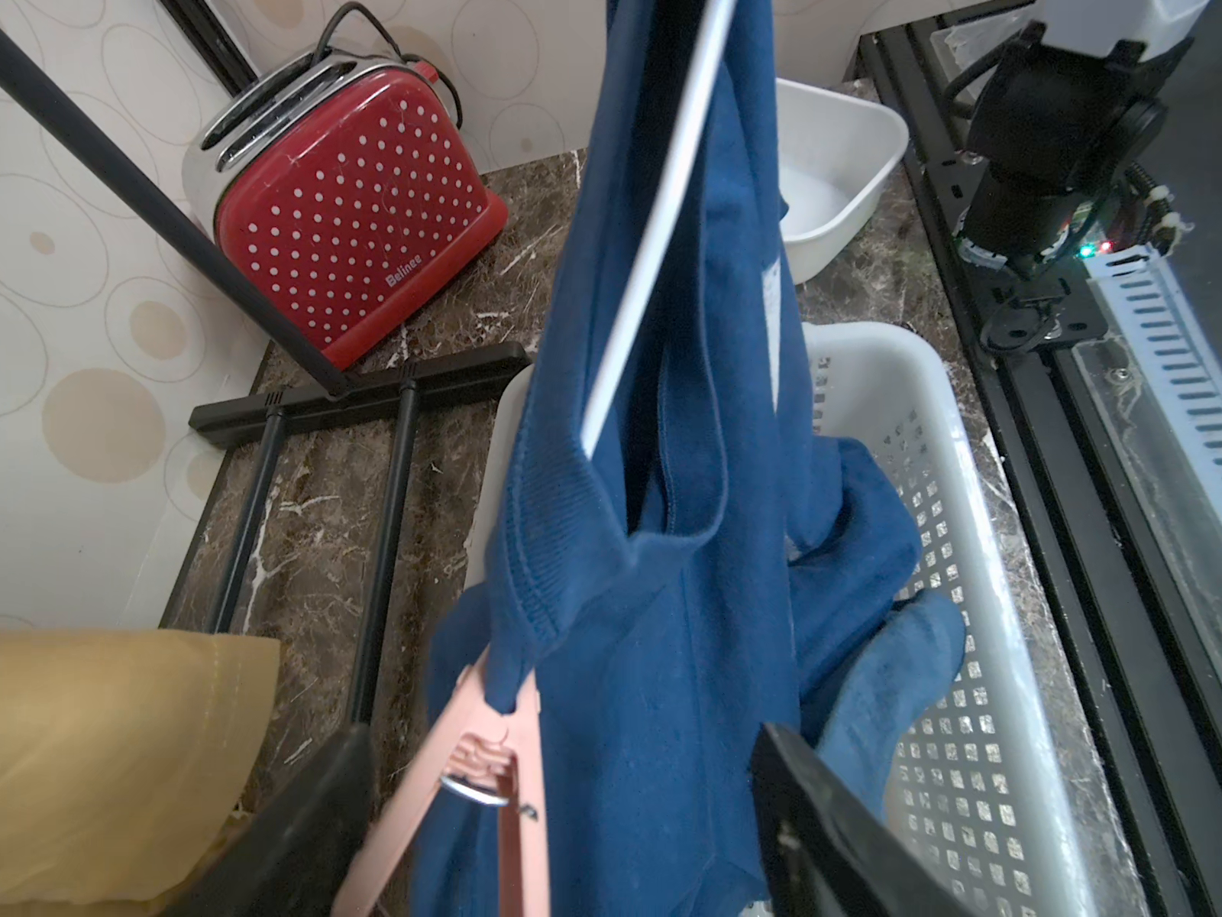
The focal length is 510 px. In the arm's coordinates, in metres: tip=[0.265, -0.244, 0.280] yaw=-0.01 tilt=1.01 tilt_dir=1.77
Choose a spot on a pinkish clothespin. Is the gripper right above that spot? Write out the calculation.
Pinkish clothespin: at (472, 763)
Going straight down, the gripper lands at: (653, 752)
Gap right in the image ≈ -0.019 m
Gap up in the image ≈ -0.003 m
Image right, in the arm's axes = (cos(yaw), sin(yaw)) = (cos(-0.01), sin(-0.01)) = (1.000, -0.010)
Image up, in the arm's axes = (-sin(yaw), cos(yaw)) = (0.010, 1.000)
Move = gap right × image right + gap up × image up = -0.019 × (1.000, -0.010) + (-0.003) × (0.010, 1.000) = (-0.019, -0.003) m
New position = tip + move = (0.265, -0.244) + (-0.019, -0.003) = (0.246, -0.247) m
Distance to move = √((-0.019)² + (-0.003)²) = 0.019 m
Lined up (within 0.02 m)? 0.019 < 0.02, so yes
